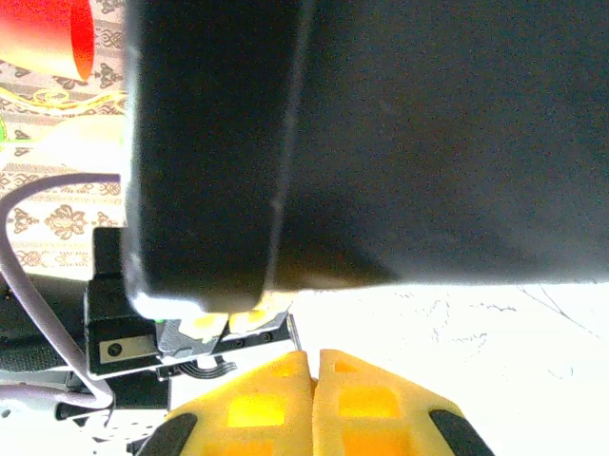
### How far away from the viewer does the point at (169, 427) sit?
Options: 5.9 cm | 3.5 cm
5.9 cm

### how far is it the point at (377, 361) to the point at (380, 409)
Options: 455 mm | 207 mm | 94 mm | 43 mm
94 mm

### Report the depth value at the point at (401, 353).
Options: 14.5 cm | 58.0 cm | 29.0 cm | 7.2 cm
14.5 cm

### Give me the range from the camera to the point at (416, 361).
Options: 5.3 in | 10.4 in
5.3 in

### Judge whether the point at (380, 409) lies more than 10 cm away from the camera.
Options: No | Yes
No

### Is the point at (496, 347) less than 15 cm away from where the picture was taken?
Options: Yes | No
Yes

